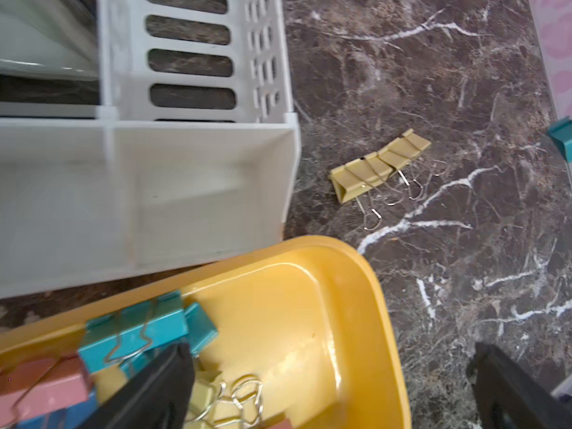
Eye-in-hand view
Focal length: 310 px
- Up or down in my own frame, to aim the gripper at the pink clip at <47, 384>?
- down
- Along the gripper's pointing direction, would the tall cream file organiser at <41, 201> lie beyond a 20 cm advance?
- no
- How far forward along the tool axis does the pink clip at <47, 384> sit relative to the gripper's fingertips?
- 3.4 cm
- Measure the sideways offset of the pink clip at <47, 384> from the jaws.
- left 14.3 cm
